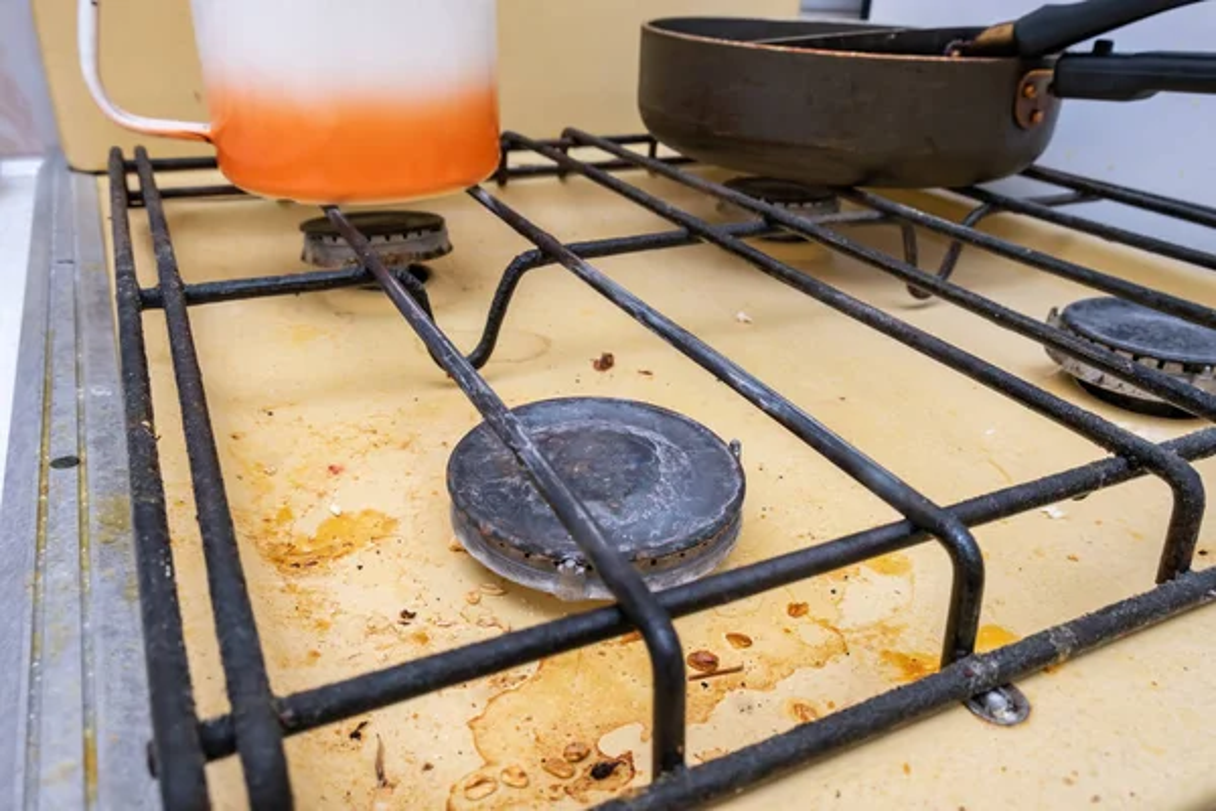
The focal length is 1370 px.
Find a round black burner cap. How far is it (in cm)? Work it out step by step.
Location: (615, 483)
Opposite edges: (452, 499), (742, 491)
Span in pixels = √((742 − 452)² + (499 − 491)²) = 290 px
Real span ≈ 10.8 cm
Depth = focal length × real span ÷ span in pixels = 1370 × 10.8 ÷ 290 = 51.0 cm
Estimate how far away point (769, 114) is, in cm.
73.0
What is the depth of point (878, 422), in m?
0.620
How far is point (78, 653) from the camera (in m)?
0.430
